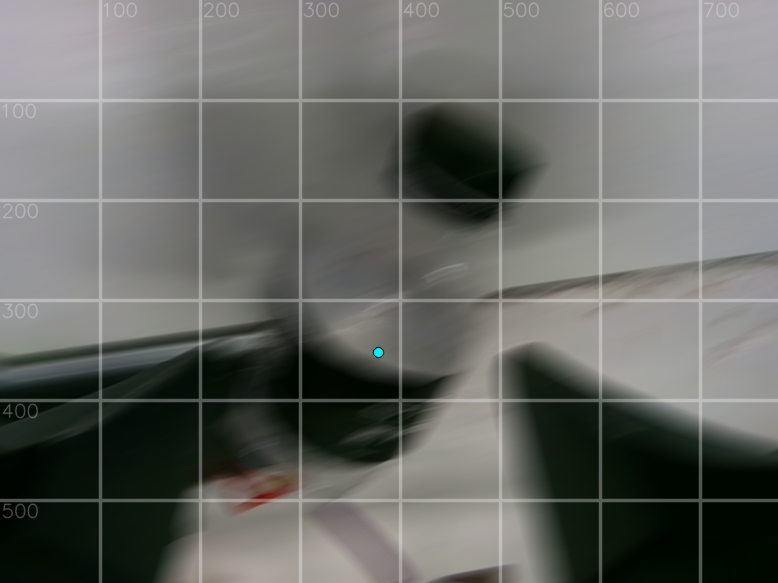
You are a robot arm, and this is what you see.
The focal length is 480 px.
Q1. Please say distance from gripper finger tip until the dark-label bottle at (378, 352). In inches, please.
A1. roughly 1.1 inches

